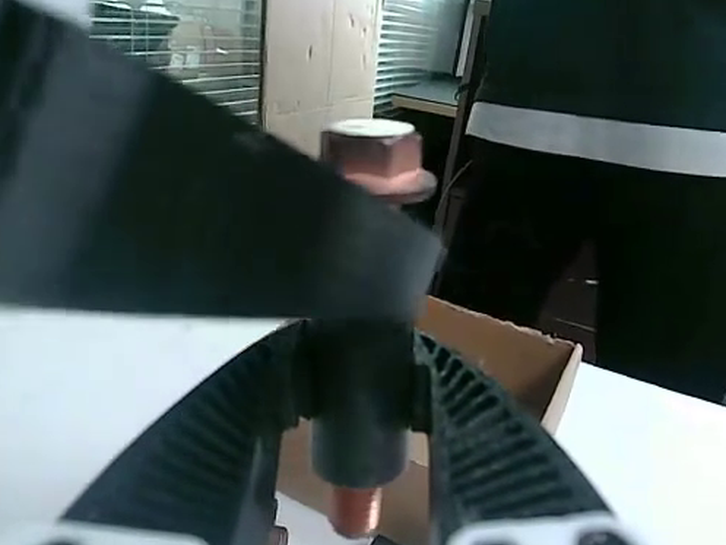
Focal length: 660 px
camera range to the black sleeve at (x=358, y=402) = 12.8 centimeters
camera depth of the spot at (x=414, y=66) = 158.4 centimeters
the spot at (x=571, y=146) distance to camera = 73.9 centimeters
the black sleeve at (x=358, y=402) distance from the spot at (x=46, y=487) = 25.1 centimeters
